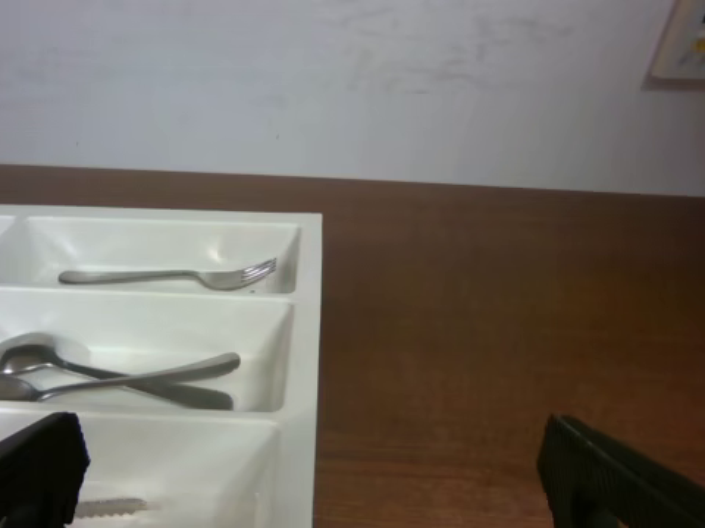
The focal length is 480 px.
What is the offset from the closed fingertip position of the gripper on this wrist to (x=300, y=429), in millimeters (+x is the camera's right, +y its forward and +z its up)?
(-17, 140, -47)

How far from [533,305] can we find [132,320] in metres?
0.326

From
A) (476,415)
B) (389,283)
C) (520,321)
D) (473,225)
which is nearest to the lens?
(476,415)

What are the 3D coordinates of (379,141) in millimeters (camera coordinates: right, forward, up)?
(32, 599, 153)

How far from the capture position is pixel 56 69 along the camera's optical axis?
21.28 inches

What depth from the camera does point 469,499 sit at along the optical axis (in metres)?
0.266

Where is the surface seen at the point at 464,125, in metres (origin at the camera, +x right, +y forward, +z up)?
(0.134, 0.590, 0.168)

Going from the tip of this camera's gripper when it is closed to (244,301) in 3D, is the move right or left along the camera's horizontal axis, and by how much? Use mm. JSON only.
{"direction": "left", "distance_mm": 65}

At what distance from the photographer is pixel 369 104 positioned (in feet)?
1.884

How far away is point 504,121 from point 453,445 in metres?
0.423

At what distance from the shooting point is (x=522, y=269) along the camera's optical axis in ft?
1.547

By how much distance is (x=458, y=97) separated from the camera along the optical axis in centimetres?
57.2

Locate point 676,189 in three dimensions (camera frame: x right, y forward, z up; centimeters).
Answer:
(40.9, 64.2, 9.4)

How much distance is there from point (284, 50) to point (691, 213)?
0.521m

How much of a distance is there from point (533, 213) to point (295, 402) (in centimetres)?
42.6

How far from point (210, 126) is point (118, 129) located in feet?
0.399

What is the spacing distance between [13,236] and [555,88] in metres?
0.581

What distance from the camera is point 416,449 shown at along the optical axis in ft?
0.951

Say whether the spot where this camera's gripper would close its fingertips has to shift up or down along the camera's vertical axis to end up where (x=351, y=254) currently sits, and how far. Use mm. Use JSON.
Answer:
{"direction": "up", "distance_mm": 44}

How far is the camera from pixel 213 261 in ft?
1.368

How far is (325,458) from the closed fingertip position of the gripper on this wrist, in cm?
20.0

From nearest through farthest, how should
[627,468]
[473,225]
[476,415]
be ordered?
[627,468] → [476,415] → [473,225]

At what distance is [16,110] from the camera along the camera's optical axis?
56.6cm

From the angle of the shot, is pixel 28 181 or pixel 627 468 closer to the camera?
pixel 627 468

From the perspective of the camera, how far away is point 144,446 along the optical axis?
0.780ft

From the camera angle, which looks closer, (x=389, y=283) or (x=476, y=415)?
(x=476, y=415)

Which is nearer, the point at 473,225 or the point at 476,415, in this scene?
the point at 476,415
